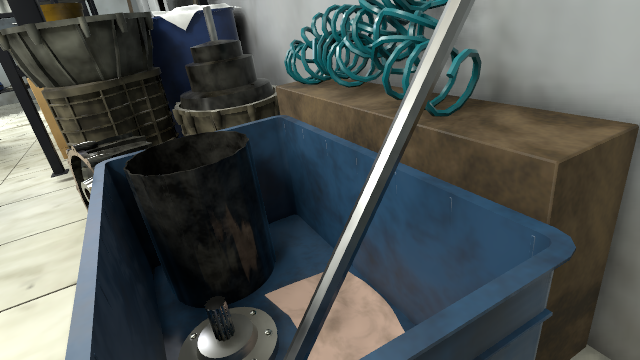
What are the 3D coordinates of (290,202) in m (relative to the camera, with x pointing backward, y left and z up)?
(-1.022, 0.083, -0.063)

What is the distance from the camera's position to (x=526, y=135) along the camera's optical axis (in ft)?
1.40

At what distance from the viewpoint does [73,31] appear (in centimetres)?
98.0

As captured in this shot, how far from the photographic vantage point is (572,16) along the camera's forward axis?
17.28 inches

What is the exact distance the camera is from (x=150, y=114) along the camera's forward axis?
1208mm

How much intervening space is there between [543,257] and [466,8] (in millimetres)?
234

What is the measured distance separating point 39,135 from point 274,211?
4.235 feet

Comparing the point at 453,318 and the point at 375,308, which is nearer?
the point at 453,318

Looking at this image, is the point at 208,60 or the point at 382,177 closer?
the point at 382,177

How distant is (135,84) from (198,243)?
73.5 cm

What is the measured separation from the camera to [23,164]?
1.93 meters

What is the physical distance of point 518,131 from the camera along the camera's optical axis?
1.443 feet

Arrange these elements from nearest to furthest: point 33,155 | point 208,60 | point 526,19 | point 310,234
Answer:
point 526,19, point 310,234, point 208,60, point 33,155

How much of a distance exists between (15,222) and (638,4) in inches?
66.39

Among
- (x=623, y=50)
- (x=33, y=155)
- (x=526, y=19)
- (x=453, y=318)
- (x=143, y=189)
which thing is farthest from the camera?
(x=33, y=155)

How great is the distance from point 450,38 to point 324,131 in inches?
17.82

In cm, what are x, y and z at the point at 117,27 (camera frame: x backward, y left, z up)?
(-103.3, 57.6, 43.4)

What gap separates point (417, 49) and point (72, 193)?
1.48 meters

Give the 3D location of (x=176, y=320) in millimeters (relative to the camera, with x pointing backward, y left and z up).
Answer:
(-719, 284, -278)

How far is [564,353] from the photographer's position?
1.712 ft

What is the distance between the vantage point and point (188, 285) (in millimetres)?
715

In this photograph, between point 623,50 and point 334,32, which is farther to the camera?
point 334,32

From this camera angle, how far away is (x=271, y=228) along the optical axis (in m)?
0.99
